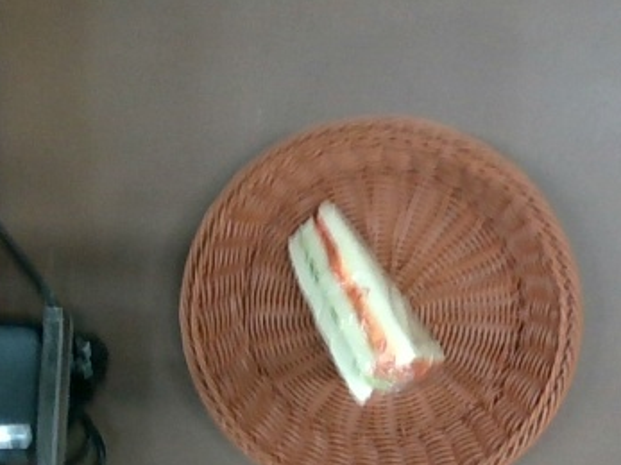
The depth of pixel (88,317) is 59 centimeters.
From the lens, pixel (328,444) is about 55 centimeters away.
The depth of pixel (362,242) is 51 centimeters.
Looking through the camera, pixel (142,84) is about 56 centimeters away.
